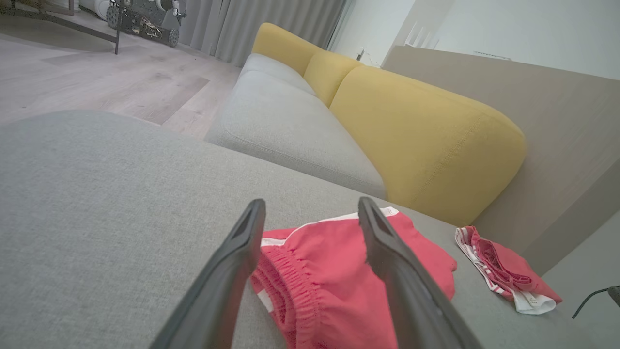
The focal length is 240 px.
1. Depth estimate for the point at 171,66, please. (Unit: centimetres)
Approximately 202.4 centimetres
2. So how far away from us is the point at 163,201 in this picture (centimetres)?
Approximately 25.6 centimetres
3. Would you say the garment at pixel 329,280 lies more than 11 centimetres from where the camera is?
Yes
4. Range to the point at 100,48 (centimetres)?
Approximately 164.1 centimetres
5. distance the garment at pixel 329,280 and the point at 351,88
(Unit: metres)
Approximately 1.382 metres
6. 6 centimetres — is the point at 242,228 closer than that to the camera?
No
